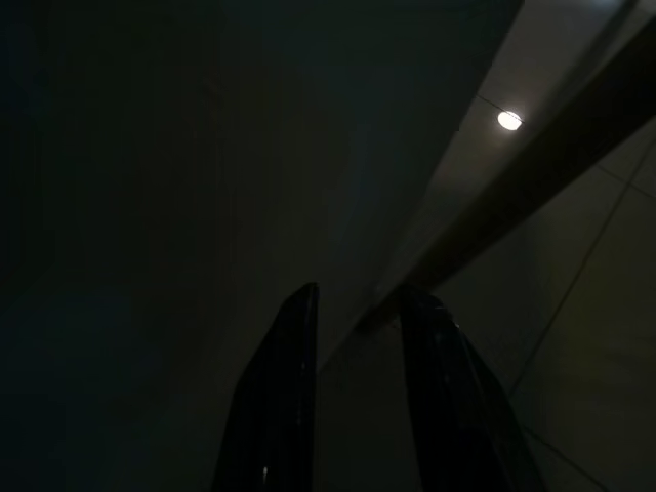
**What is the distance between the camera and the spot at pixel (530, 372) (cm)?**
Depth: 72.9 centimetres.

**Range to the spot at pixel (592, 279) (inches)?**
The camera is 31.8 inches from the spot at pixel (592, 279).

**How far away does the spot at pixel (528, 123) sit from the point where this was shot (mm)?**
Its depth is about 922 millimetres.

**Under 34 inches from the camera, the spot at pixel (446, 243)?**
Yes.

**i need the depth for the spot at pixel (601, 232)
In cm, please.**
It's 84.6 centimetres away.

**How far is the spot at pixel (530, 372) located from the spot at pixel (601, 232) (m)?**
Straight line: 0.350 metres.

